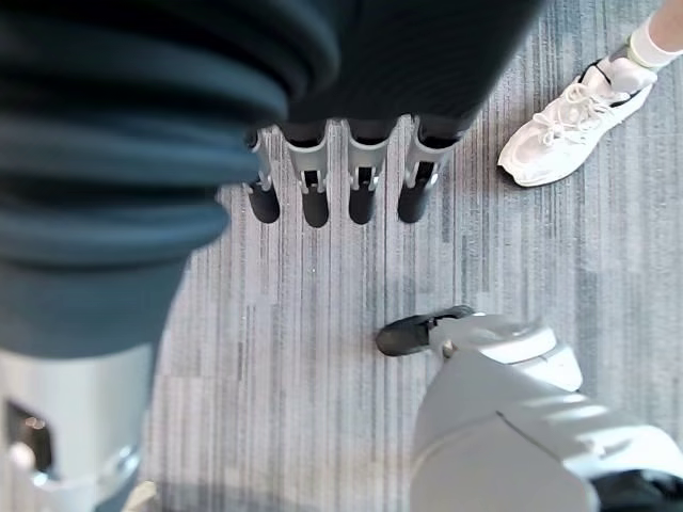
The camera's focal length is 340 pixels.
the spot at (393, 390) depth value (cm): 61.4
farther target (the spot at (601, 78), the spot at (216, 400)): spot at (216, 400)
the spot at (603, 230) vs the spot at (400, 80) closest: spot at (400, 80)
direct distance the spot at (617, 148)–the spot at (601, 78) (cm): 13.0
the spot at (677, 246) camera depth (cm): 55.2
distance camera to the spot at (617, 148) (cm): 56.5
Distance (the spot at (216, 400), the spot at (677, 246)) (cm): 86.8
